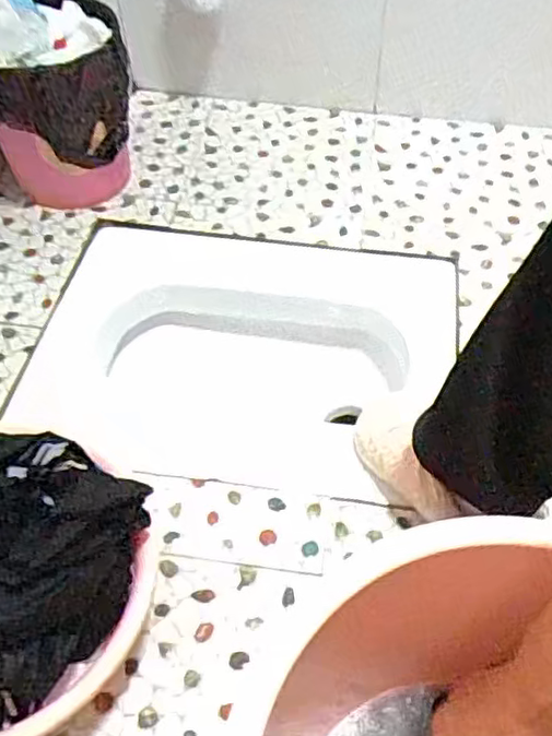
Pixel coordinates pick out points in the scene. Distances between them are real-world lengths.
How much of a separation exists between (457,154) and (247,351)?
1.664 feet

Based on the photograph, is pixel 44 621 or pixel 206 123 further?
pixel 206 123

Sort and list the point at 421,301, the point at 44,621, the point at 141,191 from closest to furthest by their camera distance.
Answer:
the point at 44,621, the point at 421,301, the point at 141,191

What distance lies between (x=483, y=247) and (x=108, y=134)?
593mm

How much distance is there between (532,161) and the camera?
1200 mm

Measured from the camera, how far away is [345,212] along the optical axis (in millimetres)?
1135

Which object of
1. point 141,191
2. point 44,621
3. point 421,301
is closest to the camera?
point 44,621

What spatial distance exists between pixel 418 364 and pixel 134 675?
60.9cm

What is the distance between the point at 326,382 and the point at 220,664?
50.6cm

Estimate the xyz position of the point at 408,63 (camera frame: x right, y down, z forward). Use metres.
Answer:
(0.262, -0.600, 1.383)

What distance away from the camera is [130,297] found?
3.425 feet

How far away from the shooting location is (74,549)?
1.910 feet

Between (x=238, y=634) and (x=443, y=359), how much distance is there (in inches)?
21.52

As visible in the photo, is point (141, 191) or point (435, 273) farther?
point (141, 191)

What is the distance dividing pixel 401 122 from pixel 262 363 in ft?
1.726

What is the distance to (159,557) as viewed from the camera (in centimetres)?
75.8

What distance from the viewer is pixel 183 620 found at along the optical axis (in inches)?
27.92

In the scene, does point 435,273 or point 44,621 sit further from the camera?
point 435,273

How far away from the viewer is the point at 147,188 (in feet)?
3.853

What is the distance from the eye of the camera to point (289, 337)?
107.7 cm

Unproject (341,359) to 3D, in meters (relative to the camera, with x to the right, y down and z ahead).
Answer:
(0.102, -0.012, 1.073)

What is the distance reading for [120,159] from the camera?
116.2 cm

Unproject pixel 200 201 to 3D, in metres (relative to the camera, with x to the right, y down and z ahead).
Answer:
(-0.122, -0.272, 1.157)
